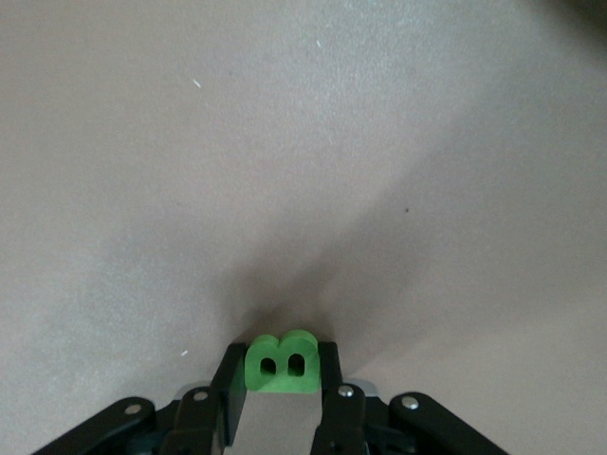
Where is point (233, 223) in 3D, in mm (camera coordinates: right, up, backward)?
(-29, 2, -149)

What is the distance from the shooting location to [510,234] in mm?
150

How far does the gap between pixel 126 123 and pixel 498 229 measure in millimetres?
156

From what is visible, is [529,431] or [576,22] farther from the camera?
[529,431]

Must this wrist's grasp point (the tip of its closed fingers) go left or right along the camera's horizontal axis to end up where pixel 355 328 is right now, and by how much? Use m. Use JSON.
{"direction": "right", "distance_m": 0.032}

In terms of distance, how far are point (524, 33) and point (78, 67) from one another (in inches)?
6.82

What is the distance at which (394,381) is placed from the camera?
159 mm

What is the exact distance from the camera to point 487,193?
14.8 cm

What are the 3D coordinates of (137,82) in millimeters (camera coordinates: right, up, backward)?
(-65, 57, -142)

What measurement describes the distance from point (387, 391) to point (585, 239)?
4.13 inches

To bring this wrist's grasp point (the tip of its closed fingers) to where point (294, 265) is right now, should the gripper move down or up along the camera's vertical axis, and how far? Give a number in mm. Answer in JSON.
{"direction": "up", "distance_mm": 45}

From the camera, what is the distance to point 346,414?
10.3 cm

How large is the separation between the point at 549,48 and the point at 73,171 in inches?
7.61

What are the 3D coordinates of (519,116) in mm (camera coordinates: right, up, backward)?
(85, 45, -144)

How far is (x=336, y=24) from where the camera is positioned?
0.14m

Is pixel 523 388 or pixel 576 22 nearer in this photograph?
pixel 576 22

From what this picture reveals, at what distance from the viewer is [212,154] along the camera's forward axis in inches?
5.74

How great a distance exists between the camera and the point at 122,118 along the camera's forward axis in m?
0.14

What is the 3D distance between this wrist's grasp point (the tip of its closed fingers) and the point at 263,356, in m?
0.02

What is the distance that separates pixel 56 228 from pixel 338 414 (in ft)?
0.43

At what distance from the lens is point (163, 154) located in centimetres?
14.6

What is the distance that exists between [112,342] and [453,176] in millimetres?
159

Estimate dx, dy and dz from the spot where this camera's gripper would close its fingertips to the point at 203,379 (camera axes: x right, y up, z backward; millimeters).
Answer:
(-34, -6, 5)

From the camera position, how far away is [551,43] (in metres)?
0.14
